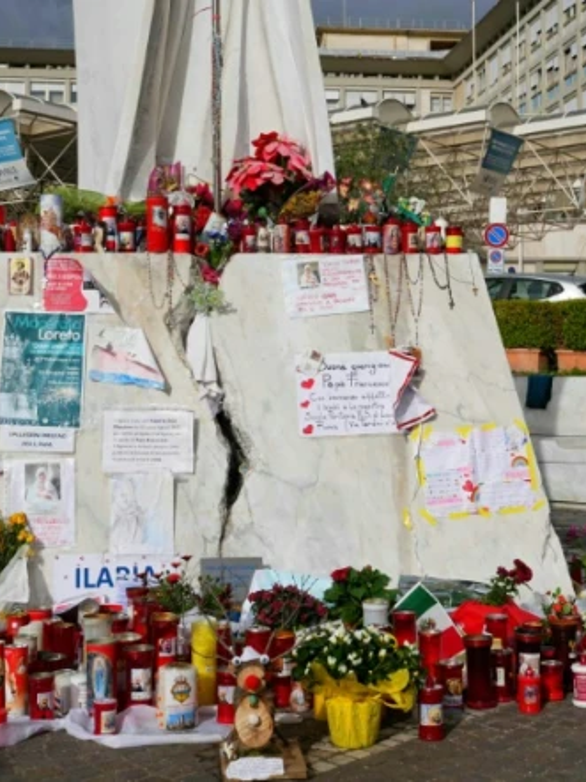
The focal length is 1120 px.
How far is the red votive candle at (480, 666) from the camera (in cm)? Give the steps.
Edges: (480, 633), (481, 709)
Actual size ≈ 39.6 cm
Size in the image = √((481 - 480)² + (709 - 633)²) = 76 px
Depth = focal length × actual size / size in the image = 1120 × 39.6 / 76 = 583.6 cm
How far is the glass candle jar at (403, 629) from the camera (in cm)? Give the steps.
Edges: (403, 610), (403, 645)
Actual size ≈ 18.4 cm
Size in the image = 645 - 610 = 35 px
Depth = focal length × actual size / size in the image = 1120 × 18.4 / 35 = 588.8 cm
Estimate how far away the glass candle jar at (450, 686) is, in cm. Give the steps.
Edges: (450, 659), (451, 707)
Actual size ≈ 25.1 cm
Size in the image = √((451 - 450)² + (707 - 659)²) = 48 px
Depth = focal length × actual size / size in the image = 1120 × 25.1 / 48 = 585.7 cm
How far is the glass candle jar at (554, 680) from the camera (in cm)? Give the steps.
Edges: (552, 658), (554, 702)
Actual size ≈ 22.9 cm
Size in the image = √((554 - 552)² + (702 - 658)²) = 44 px
Depth = focal length × actual size / size in the image = 1120 × 22.9 / 44 = 582.9 cm
